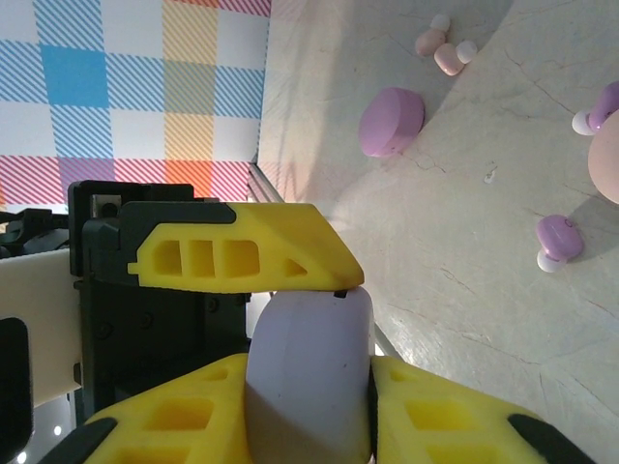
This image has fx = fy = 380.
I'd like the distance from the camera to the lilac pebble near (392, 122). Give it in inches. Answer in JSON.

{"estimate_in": 10.6}

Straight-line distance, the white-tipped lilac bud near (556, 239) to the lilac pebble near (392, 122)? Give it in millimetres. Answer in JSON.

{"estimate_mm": 136}

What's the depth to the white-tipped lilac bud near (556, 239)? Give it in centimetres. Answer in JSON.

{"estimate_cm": 17.3}

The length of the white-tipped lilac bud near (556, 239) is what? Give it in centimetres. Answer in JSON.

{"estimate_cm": 2.5}

